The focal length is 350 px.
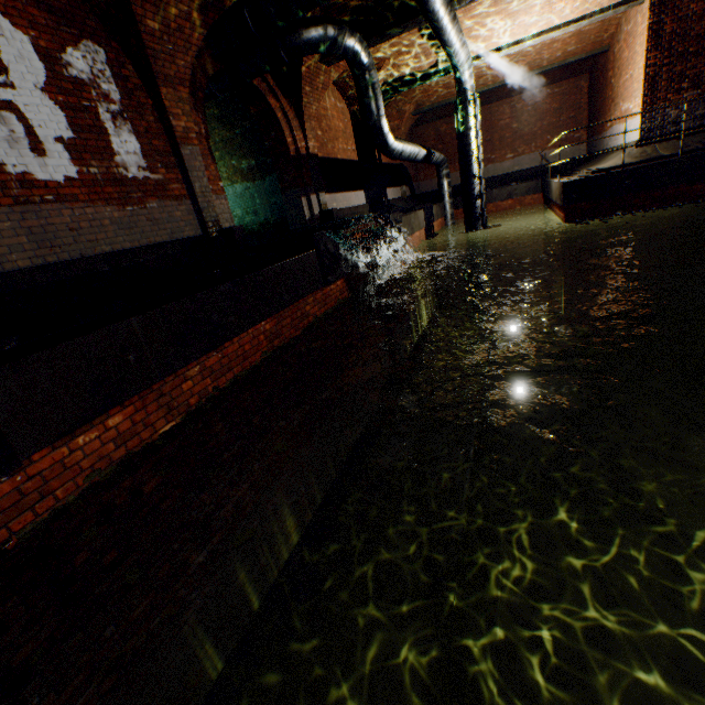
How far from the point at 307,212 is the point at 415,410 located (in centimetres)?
674

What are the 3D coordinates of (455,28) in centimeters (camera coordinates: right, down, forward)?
(265, -835, 907)

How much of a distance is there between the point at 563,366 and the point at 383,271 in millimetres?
6184

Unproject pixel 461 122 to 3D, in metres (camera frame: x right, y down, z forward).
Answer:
(3.96, -8.38, 12.86)

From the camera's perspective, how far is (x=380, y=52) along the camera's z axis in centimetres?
1080

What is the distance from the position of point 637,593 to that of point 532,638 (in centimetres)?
172

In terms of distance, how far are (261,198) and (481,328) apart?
9.86 metres

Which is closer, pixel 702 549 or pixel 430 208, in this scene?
pixel 702 549

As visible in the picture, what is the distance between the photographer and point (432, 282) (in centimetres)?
1554

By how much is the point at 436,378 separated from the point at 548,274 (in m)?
10.3

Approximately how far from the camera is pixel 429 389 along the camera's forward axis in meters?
10.5

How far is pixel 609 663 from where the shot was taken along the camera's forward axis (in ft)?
14.6

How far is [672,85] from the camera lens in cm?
1045

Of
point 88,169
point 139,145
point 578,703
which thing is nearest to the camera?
point 578,703

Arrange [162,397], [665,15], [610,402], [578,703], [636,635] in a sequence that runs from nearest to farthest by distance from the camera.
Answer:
[162,397] < [578,703] < [636,635] < [610,402] < [665,15]

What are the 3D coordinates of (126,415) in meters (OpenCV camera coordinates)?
(-2.17, 0.61, 3.38)

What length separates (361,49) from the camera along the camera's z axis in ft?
26.5

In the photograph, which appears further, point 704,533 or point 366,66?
point 366,66

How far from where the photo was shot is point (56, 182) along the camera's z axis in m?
4.85

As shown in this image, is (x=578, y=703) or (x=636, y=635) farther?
(x=636, y=635)

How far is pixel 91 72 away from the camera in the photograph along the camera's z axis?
530 cm

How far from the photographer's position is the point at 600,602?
16.7ft

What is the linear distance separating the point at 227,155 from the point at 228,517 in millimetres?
11239
